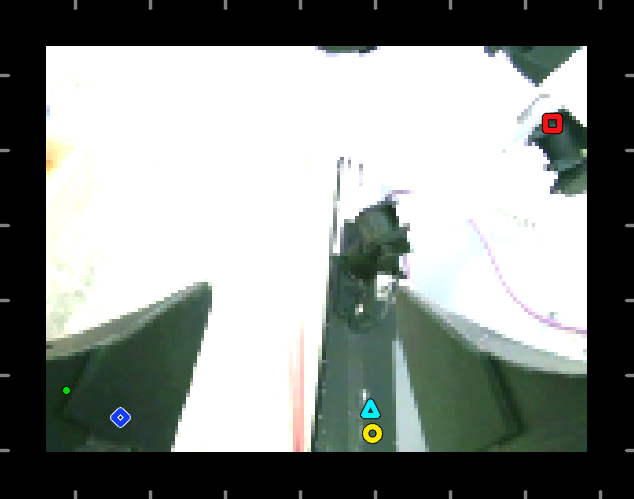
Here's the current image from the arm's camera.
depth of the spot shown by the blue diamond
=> roughly 8.2 cm
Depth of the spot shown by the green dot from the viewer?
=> roughly 6.4 cm
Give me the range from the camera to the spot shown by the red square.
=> roughly 40.7 cm
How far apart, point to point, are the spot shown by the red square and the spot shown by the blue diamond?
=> roughly 51.4 cm
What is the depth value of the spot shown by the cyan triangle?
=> roughly 46.2 cm
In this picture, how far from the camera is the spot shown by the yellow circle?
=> roughly 44.5 cm
